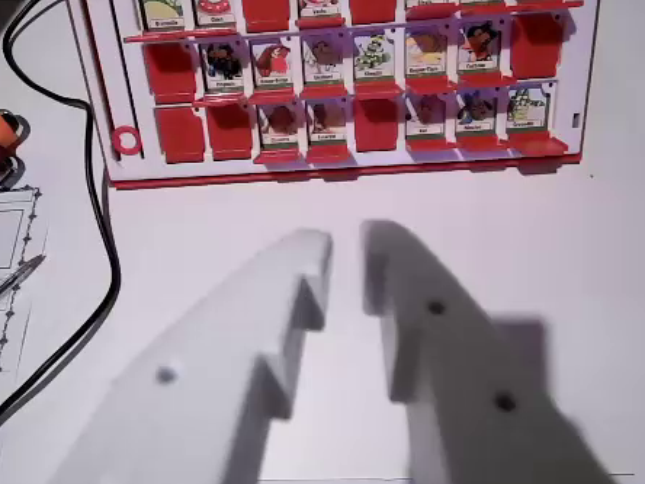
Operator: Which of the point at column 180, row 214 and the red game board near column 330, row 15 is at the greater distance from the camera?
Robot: The point at column 180, row 214
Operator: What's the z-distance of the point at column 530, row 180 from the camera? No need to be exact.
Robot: Around 32 cm
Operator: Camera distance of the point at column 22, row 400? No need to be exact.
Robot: Around 30 cm
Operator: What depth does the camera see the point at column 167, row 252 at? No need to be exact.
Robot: Around 32 cm
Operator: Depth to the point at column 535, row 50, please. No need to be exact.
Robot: Around 29 cm
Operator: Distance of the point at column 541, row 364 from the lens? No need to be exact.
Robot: Around 29 cm
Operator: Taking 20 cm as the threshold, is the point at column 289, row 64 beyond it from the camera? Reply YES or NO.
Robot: YES
